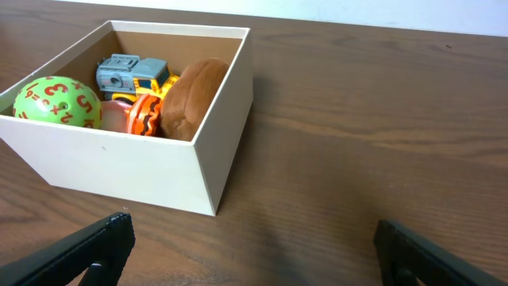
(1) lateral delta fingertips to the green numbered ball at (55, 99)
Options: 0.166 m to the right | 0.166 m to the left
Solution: 0.166 m to the left
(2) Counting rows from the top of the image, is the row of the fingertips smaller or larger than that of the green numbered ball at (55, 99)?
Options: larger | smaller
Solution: larger
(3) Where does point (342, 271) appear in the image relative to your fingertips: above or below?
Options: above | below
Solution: below
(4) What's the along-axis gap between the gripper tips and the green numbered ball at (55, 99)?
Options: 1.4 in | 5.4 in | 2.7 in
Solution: 5.4 in
